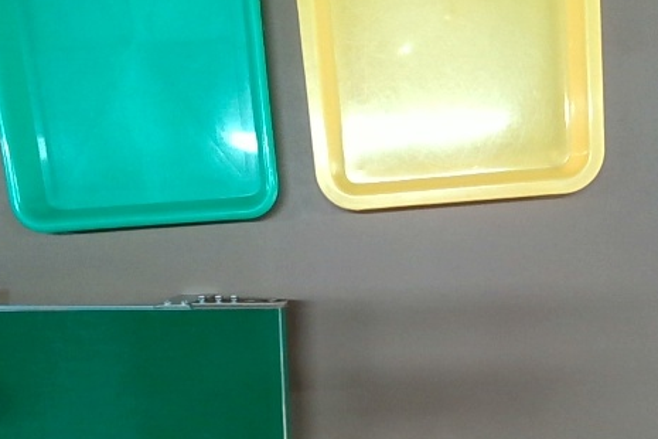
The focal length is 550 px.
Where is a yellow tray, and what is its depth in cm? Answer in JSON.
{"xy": [453, 63], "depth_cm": 51.1}
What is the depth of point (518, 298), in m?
0.54
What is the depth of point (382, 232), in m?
0.54
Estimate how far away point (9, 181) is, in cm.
50.6
